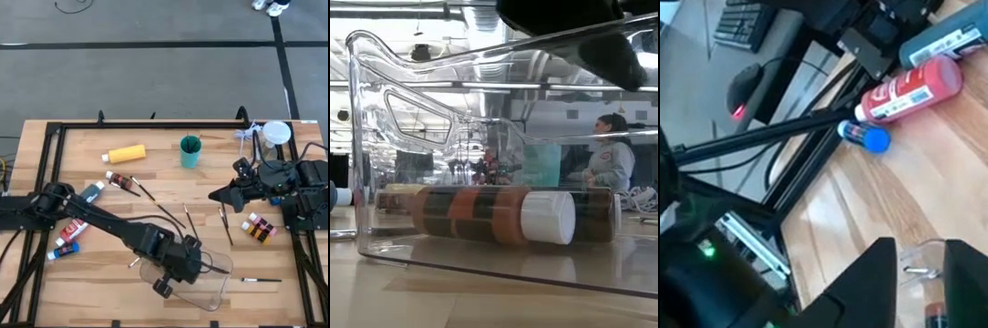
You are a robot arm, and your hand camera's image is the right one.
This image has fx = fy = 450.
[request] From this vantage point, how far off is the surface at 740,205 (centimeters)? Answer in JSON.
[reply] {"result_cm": 73.9}
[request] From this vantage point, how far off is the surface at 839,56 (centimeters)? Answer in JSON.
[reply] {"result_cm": 83.1}
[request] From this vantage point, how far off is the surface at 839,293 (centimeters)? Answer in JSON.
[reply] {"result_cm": 7.4}
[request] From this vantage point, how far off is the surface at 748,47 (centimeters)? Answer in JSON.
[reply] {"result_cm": 105.4}
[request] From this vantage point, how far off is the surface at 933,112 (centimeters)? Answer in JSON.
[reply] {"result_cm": 54.7}
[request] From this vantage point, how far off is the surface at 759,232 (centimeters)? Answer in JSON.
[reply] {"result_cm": 75.4}
